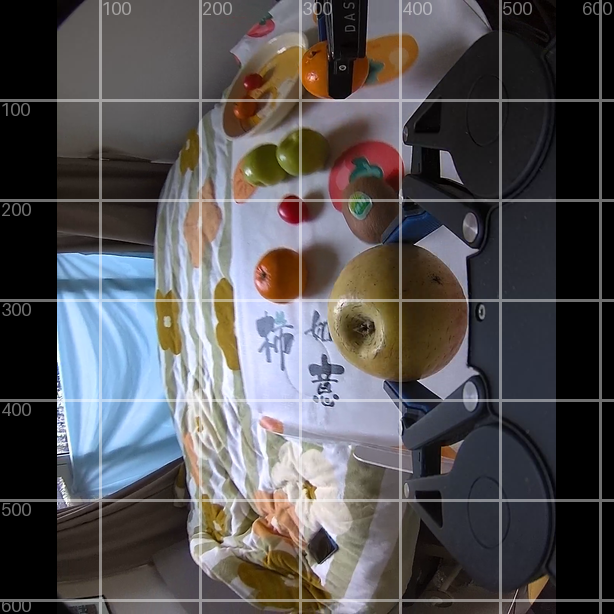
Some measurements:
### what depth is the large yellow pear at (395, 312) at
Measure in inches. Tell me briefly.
4.3 inches.

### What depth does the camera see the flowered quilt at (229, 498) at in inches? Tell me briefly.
Approximately 32.3 inches.

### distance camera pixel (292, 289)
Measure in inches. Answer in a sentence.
The camera is 11.0 inches from pixel (292, 289).

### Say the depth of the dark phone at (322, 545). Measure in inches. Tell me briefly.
Close to 22.3 inches.

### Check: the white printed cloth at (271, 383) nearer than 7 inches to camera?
no

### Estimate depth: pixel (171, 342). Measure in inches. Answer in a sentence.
The depth is 42.3 inches.

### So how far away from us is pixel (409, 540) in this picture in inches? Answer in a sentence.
The camera is 19.1 inches from pixel (409, 540).

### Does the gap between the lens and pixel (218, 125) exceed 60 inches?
no

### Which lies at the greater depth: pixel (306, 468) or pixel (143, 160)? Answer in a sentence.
That would be pixel (143, 160).

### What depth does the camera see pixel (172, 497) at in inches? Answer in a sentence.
I'd estimate 48.1 inches.

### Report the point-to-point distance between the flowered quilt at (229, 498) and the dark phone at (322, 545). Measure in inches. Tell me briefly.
Close to 16.5 inches.

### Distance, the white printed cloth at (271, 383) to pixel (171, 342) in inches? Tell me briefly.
Around 36.4 inches.

